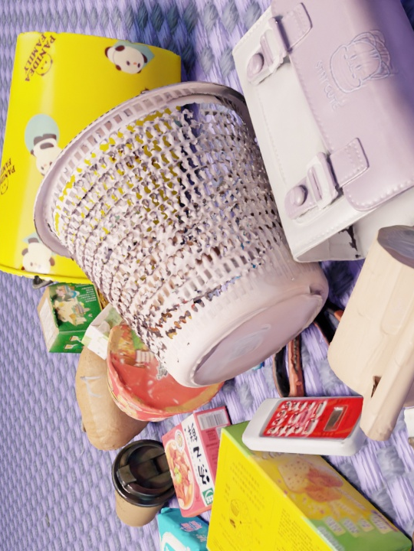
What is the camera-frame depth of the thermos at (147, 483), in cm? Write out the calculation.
Edge pixels: (142, 439), (142, 526)
Real size parallel to the image plane ≈ 11.9 cm
Apparent size = 526 - 439 = 87 px
Focal length ≈ 700 px
Distance from the camera = focal length · real size / apparent size = 700 · 11.9 / 87 = 95.7 cm
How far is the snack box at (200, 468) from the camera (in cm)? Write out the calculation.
Edge pixels: (197, 411), (197, 515)
Real size parallel to the image plane ≈ 12.3 cm
Apparent size = 515 - 411 = 104 px
Distance from the camera = focal length · real size / apparent size = 700 · 12.3 / 104 = 82.8 cm
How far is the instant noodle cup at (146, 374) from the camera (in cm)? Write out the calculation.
Edge pixels: (110, 331), (213, 397)
Real size parallel to the image plane ≈ 14.3 cm
Apparent size = √((213 - 110)² + (397 - 331)²) = 122 px
Distance from the camera = focal length · real size / apparent size = 700 · 14.3 / 122 = 82.0 cm
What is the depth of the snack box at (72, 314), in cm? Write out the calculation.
Edge pixels: (72, 283), (72, 353)
Real size parallel to the image plane ≈ 10.7 cm
Apparent size = 353 - 283 = 70 px
Distance from the camera = focal length · real size / apparent size = 700 · 10.7 / 70 = 107.0 cm
